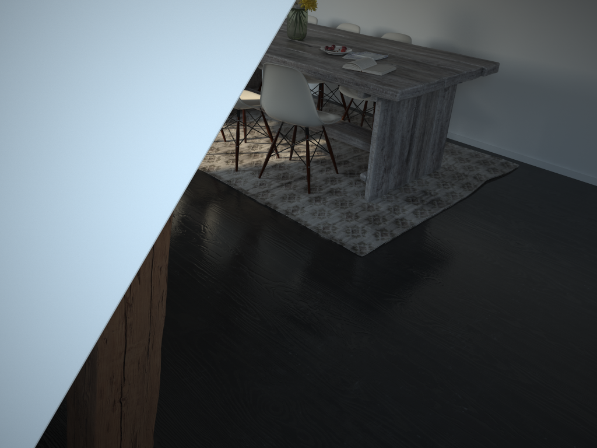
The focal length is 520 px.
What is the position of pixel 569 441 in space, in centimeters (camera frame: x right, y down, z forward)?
(93, 74, 176)

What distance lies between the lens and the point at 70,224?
26cm

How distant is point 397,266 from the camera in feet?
8.66

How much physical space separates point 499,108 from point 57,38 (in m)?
4.17

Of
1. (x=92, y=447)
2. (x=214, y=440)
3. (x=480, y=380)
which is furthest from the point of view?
(x=480, y=380)

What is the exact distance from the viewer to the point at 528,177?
146 inches

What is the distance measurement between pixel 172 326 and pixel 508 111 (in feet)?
9.99

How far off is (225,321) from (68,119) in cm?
204

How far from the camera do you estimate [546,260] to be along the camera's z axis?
2759 mm

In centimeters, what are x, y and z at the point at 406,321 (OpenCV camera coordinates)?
(47, 43, 227)

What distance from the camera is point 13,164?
0.75 ft

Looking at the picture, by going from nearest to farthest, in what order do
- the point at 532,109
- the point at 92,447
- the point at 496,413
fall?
1. the point at 92,447
2. the point at 496,413
3. the point at 532,109

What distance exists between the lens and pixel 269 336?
214 cm

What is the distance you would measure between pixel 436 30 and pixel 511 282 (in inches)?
94.9

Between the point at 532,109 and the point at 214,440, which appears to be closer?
the point at 214,440

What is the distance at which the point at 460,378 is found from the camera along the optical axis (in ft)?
6.53

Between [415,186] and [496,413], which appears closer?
[496,413]

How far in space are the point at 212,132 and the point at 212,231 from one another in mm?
2590

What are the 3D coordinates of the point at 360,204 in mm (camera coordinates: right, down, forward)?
(385, -121, 3204)

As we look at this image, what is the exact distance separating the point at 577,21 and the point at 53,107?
3944 mm

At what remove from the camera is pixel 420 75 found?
293 centimetres

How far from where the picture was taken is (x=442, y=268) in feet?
8.68

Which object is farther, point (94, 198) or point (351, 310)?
point (351, 310)
